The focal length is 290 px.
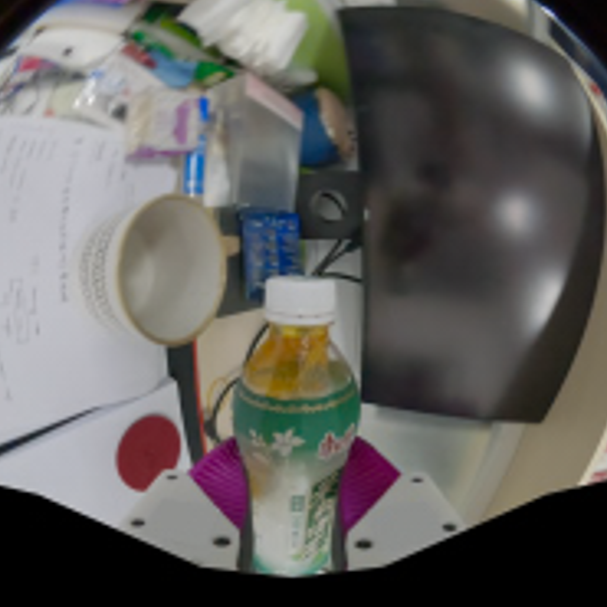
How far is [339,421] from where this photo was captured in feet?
0.316

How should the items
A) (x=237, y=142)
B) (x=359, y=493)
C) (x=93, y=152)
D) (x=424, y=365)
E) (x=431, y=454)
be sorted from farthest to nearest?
(x=431, y=454), (x=424, y=365), (x=237, y=142), (x=93, y=152), (x=359, y=493)

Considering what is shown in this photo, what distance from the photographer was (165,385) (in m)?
0.244

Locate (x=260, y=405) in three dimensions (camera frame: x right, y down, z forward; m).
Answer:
(-0.015, 0.035, 0.095)

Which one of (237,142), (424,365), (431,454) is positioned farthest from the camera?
(431,454)

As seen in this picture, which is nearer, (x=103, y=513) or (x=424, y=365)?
(x=103, y=513)

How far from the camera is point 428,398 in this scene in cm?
36.3

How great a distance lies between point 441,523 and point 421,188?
29.6 centimetres

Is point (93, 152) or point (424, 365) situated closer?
point (93, 152)

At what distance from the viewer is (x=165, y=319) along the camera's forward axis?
0.585 feet

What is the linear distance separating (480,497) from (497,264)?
1.526 feet

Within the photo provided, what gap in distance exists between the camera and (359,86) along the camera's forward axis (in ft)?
0.807

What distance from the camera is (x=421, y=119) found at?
0.238 m

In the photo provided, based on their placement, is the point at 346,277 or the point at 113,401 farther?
the point at 346,277

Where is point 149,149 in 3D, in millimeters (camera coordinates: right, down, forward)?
(-119, -123, 177)

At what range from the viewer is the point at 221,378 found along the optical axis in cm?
34.1

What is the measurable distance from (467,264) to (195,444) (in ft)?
1.225

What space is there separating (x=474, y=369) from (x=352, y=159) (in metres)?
0.340

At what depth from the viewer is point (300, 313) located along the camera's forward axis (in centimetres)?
9.8

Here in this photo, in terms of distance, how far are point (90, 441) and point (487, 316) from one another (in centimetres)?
42.0

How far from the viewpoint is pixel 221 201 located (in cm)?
26.9

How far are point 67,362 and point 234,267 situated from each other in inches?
8.63

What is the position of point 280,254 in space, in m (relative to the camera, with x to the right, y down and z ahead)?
(-0.028, -0.062, 0.357)
